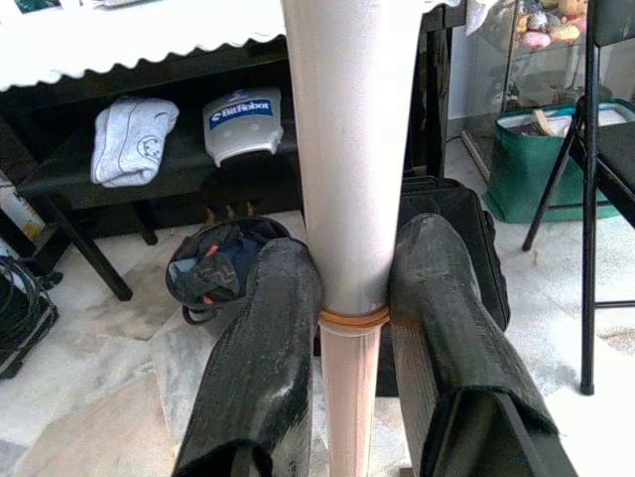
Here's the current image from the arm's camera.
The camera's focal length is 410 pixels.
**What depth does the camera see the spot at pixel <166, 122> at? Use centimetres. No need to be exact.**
98 cm

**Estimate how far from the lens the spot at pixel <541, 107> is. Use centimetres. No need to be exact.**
119 cm

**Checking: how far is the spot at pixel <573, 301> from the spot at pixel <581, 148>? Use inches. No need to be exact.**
16 in

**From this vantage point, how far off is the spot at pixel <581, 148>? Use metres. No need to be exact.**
0.82 m

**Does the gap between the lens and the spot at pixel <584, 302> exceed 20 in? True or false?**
True

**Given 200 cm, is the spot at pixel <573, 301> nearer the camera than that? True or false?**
True

